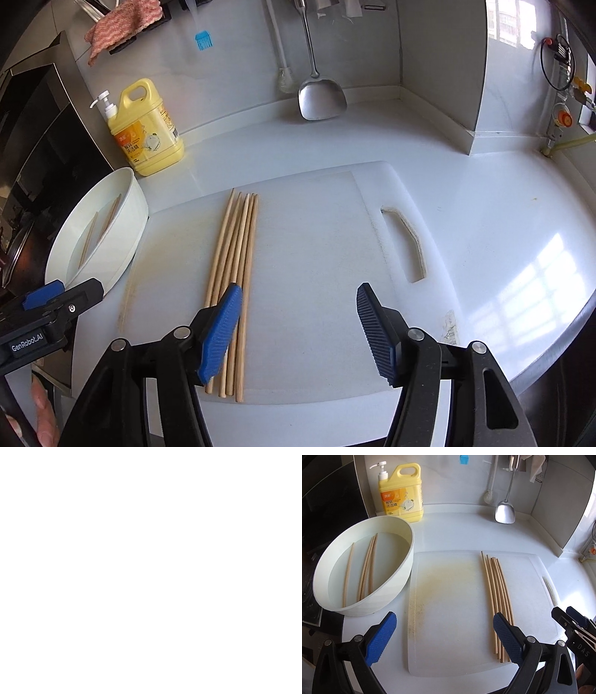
How far into the scene is the steel spatula @ <505, 510>, counting from the camera?
Answer:
15.8 inches.
Is the white brush @ <491, 484> nearer than 6 inches to the camera or not? (yes/no)
Answer:
No.
the depth at the yellow dish soap bottle @ <403, 494>?
Answer:
12.0 inches.
Which is the more faraway one, the spot at <494, 666> or the spot at <514, 594>?
Answer:
The spot at <514, 594>.
